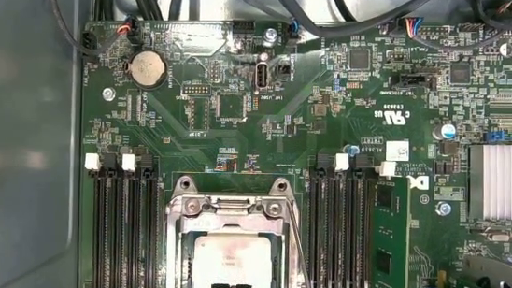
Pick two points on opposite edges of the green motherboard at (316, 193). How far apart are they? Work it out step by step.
True span ≈ 22.7 cm
Endpoints: (81, 182), (481, 201)
Span in the image = sqrt((481 - 81)^2 + (201 - 182)^2) = 400 px
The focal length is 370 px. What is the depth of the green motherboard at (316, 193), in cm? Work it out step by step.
Distance from the camera = focal length * true span / span in the image = 370 * 22.7 / 400 = 21.0 cm
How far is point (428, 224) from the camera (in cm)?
21.1
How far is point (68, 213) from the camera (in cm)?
21.1
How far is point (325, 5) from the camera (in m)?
0.23
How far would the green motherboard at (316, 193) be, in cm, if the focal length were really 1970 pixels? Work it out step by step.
Distance from the camera = focal length * true span / span in the image = 1970 * 22.7 / 400 = 111.8 cm
